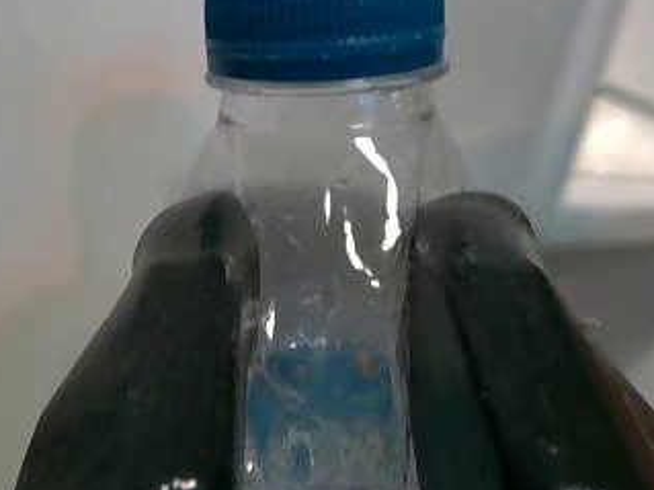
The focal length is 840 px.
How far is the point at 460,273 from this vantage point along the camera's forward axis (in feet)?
0.26

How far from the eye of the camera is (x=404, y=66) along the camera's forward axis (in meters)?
0.09

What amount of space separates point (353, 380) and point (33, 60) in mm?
70

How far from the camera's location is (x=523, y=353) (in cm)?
6.9

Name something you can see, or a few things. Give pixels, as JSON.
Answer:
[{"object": "clear water bottle", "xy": [327, 277]}]

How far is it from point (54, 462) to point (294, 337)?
39mm

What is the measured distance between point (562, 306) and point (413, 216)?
24 millimetres

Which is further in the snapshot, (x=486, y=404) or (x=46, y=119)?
(x=46, y=119)

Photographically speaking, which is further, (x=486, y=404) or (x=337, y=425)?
(x=337, y=425)

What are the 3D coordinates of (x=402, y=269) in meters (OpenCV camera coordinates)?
(0.008, 0.003, 0.096)

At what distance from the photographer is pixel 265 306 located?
9.8cm

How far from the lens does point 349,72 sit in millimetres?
89

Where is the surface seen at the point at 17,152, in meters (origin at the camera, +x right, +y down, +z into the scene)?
(-0.048, -0.014, 0.126)

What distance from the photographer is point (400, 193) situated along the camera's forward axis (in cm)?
9.7

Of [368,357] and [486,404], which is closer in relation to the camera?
[486,404]

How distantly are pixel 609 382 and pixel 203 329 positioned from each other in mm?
33

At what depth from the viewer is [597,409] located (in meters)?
0.07

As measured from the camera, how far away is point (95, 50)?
126mm
